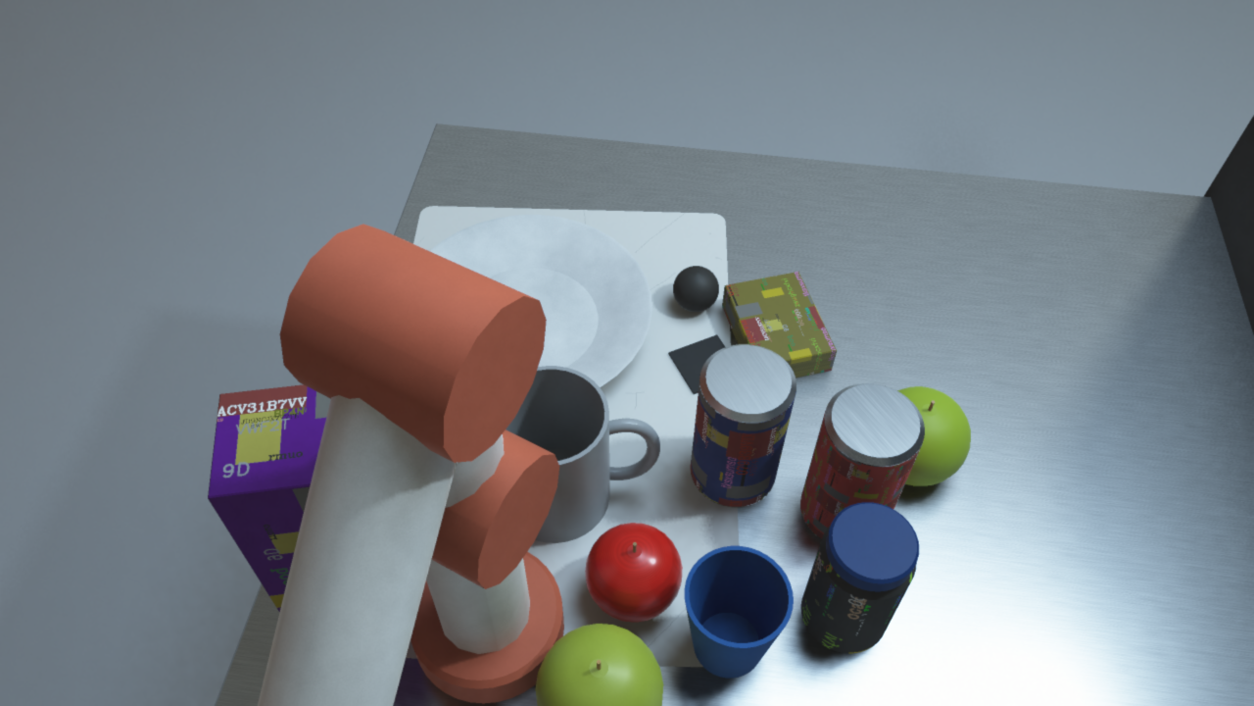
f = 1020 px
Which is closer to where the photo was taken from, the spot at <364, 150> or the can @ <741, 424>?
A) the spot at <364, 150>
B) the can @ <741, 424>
B
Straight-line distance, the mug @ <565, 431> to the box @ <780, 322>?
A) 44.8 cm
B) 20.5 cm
B
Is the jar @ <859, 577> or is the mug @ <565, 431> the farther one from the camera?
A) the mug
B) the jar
A
